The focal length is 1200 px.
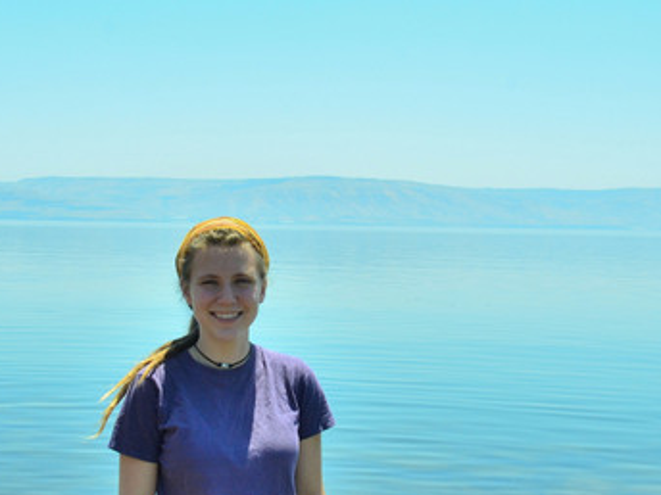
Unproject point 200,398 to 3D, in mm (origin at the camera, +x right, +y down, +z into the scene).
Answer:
(-382, 445, 3494)

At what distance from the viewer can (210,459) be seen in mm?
3422

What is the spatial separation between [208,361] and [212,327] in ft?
0.38

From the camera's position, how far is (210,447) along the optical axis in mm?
3423

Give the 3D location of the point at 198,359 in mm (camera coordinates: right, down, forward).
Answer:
(-395, 338, 3564)

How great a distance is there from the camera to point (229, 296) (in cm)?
353

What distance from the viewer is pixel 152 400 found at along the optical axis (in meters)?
3.43

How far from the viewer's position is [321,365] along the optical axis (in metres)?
19.1

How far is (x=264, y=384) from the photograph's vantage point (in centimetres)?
360

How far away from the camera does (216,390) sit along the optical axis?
3528 mm

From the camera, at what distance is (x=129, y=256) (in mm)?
69442

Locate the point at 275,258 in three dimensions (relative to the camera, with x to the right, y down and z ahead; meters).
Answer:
(-3.33, 0.67, 72.11)

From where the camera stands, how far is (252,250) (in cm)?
362
